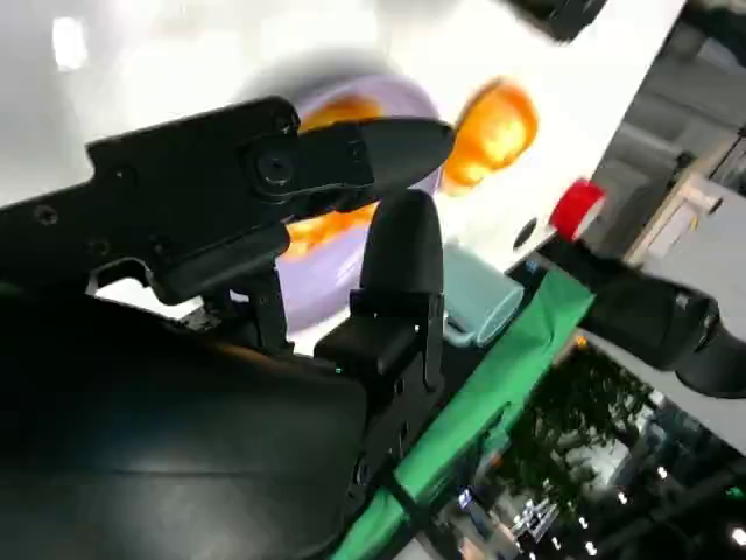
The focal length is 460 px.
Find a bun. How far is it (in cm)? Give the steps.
Pixel: (495, 127)
Edge pixels: (443, 188), (527, 93)
Size in the image = sqrt((527 - 443)**2 + (188 - 93)**2) = 127 px
Physical size ~ 10.2 cm
Depth = focal length * physical size / size in the image = 460 * 10.2 / 127 = 36.9 cm
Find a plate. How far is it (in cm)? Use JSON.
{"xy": [319, 273], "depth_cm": 35.3}
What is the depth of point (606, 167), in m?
2.000
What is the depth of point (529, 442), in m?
3.719
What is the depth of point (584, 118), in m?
0.588
